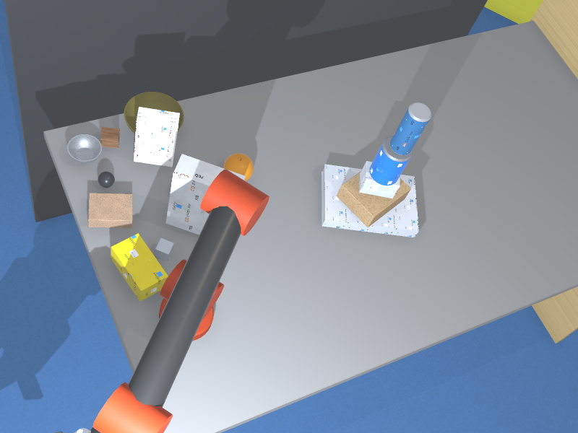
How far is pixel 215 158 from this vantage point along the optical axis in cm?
196.9

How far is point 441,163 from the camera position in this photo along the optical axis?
2.12m

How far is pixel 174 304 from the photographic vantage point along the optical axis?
1367 mm

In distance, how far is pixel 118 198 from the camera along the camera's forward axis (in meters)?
1.81

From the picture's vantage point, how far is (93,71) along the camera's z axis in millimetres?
2132

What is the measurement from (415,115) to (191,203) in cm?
53.3

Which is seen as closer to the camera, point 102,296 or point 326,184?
point 326,184

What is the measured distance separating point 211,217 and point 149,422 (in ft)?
1.28

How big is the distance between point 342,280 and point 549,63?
108.8 cm

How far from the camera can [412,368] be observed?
267.8cm

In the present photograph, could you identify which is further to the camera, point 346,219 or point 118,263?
point 346,219

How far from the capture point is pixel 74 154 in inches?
74.08

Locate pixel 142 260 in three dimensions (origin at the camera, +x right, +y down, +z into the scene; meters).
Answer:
(-0.326, 0.097, 1.718)

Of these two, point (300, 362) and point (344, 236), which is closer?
point (300, 362)

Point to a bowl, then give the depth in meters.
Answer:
(84, 149), 1.897 meters

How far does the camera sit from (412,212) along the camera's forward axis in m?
1.97

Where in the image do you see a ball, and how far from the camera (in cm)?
(106, 179), 182.8 cm

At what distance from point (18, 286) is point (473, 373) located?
5.194 feet

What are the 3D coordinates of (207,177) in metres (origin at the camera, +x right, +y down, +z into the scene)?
(-0.176, -0.085, 1.673)
